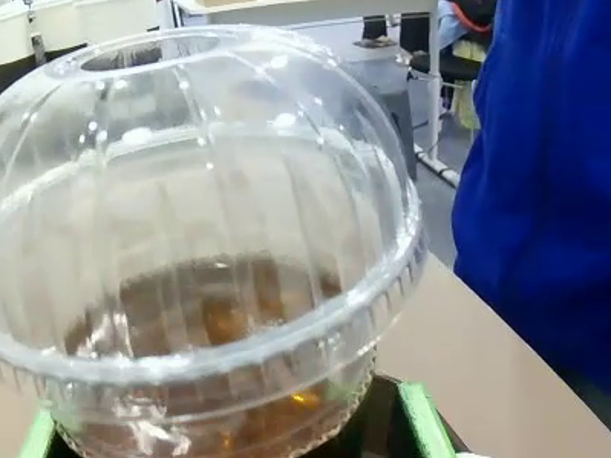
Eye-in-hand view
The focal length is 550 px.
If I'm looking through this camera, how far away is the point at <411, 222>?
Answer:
The camera is 92 millimeters from the point at <411, 222>.
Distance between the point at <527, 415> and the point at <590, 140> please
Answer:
Estimated: 187 millimeters.
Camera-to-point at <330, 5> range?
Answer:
I'd say 1829 millimeters.
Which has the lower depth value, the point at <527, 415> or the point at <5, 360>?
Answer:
Should be the point at <5, 360>.
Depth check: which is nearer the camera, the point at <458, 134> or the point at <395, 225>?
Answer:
It looks like the point at <395, 225> is nearer.
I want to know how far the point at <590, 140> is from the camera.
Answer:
Maybe 328 millimeters.
